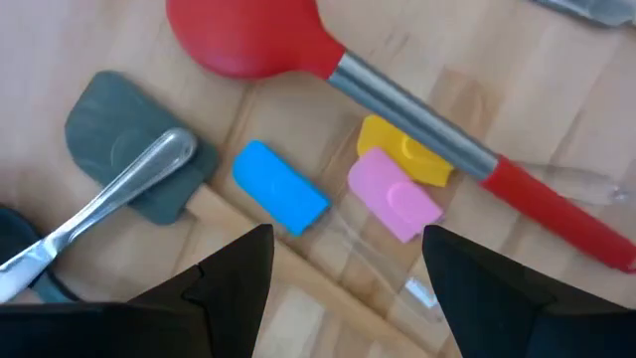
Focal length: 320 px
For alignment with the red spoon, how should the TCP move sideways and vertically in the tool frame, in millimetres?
41 mm to the left; 67 mm up
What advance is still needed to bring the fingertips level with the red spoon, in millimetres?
67 mm
